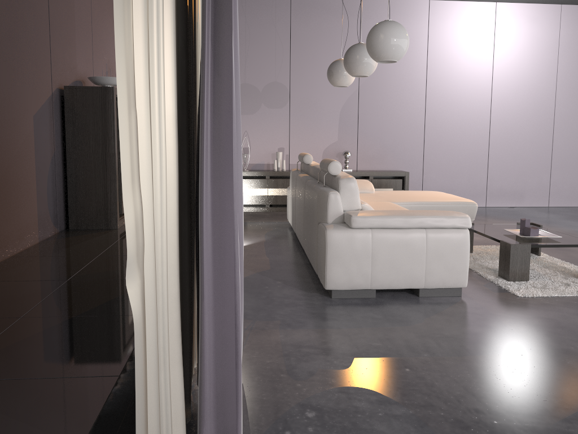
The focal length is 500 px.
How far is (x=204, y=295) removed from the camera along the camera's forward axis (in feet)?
4.88

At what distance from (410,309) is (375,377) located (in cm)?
93

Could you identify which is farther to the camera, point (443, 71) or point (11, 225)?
point (443, 71)

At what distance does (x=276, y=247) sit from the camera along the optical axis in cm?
462

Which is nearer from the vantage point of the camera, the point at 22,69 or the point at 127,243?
the point at 127,243

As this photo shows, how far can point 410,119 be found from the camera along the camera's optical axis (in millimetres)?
7338

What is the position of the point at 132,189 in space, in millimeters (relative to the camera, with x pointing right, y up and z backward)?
(-320, 7, -1024)

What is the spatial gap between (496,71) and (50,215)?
6405 mm

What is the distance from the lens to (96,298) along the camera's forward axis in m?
2.19

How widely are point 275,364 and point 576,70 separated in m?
7.29

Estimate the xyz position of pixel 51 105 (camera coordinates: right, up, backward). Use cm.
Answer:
(-169, 62, -356)

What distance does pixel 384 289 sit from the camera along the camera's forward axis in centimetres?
316

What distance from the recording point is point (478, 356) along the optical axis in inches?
91.7

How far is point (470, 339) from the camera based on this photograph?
2.53 meters

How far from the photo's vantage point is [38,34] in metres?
3.33

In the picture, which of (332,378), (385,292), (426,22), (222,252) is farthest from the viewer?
(426,22)

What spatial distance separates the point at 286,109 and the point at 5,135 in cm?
465

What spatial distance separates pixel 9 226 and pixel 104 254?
0.56 metres

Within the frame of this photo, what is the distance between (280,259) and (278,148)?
3278 millimetres

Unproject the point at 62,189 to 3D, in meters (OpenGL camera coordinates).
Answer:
(-1.71, 0.02, -3.76)

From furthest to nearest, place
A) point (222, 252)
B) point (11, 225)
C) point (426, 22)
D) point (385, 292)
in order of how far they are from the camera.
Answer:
point (426, 22)
point (385, 292)
point (11, 225)
point (222, 252)

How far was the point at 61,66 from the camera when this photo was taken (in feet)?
12.3
